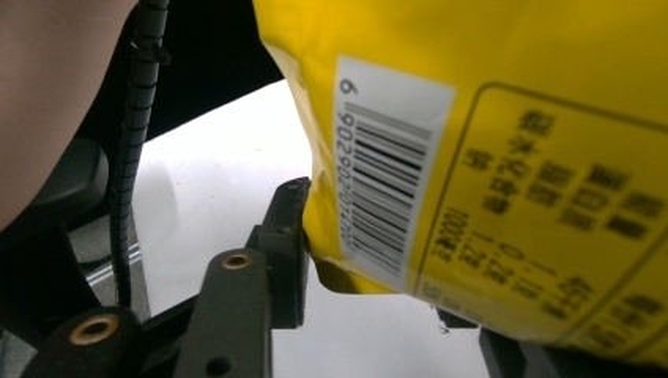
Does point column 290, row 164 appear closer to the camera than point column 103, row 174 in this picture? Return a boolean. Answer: False
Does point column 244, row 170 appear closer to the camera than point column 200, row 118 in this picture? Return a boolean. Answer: True
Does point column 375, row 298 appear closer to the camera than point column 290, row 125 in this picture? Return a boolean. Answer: True
